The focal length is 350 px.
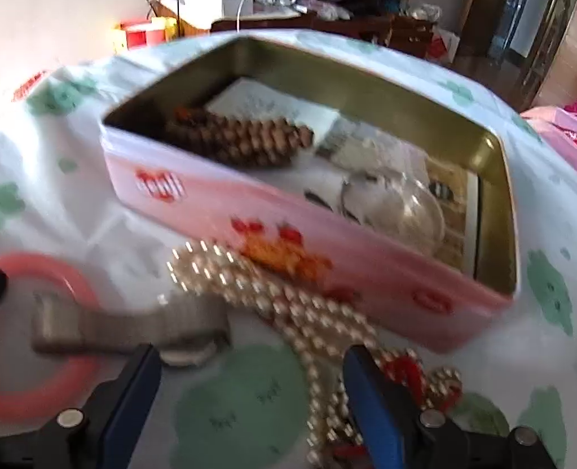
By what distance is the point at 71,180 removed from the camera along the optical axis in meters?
0.158

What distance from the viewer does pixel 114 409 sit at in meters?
0.067

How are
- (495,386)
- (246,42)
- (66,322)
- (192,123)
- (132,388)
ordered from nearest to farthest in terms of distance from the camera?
1. (132,388)
2. (66,322)
3. (495,386)
4. (192,123)
5. (246,42)

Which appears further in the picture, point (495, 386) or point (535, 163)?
point (535, 163)

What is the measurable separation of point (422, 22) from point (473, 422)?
77.88 inches

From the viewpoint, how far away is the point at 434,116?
0.215 meters

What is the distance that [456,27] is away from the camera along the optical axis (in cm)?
234.1

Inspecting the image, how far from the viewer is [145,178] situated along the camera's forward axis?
0.464 ft

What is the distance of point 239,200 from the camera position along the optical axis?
12.9 cm

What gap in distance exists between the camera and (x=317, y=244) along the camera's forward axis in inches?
5.04

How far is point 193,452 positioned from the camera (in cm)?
9.9

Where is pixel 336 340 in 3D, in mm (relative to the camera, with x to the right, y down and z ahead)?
(20, 42, 133)

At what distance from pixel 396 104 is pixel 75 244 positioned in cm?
21.6

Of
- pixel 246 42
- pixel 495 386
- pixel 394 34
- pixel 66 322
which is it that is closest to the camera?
pixel 66 322

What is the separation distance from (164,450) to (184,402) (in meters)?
0.020

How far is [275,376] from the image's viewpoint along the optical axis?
0.124 metres

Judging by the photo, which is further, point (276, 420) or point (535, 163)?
point (535, 163)

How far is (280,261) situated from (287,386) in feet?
0.168

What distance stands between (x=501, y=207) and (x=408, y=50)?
1.892m

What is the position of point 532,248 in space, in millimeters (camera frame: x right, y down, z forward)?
(171, 6, 197)

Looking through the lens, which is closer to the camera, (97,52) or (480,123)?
(480,123)

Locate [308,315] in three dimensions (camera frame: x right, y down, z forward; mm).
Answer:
(8, 33, 137)

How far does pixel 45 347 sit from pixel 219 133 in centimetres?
13.2
